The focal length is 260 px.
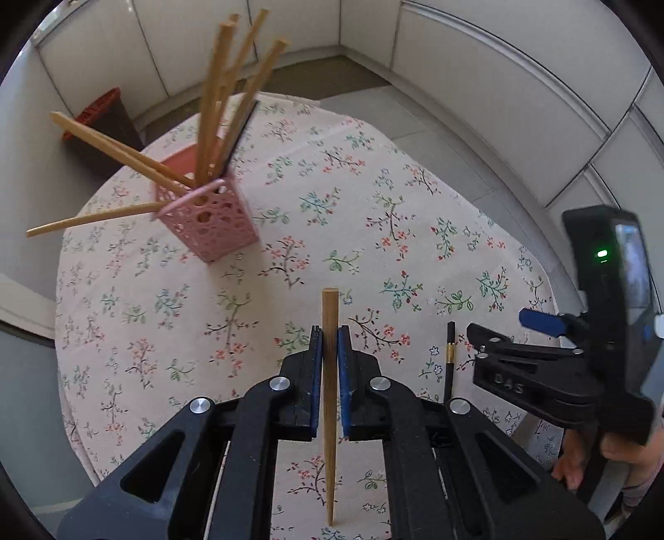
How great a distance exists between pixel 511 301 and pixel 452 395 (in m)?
0.127

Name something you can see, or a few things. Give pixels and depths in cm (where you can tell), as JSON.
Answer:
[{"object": "pink perforated holder", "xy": [207, 219], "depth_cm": 20.1}, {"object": "wooden chopstick", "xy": [329, 398], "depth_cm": 12.2}, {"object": "dark bin", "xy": [108, 124]}]

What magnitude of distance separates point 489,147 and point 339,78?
66.1cm

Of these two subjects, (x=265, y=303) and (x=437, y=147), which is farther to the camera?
(x=437, y=147)

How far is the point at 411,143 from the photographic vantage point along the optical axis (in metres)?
0.688

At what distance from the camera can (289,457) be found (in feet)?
0.610

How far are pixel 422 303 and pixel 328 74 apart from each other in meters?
1.067

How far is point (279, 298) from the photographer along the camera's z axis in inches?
9.55

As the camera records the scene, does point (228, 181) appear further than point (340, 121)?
No

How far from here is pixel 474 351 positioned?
0.730 feet

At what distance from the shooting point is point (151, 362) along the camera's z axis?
0.697 ft

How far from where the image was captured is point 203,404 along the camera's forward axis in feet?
0.207

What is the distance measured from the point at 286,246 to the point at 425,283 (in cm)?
14.9

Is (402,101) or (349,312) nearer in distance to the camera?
(349,312)

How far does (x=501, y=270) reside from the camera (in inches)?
9.96

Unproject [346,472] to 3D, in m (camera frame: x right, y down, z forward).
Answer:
(0.014, 0.184, 0.181)

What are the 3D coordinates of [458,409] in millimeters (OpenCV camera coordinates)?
(38, 41, 61)

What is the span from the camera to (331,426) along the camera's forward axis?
122 millimetres
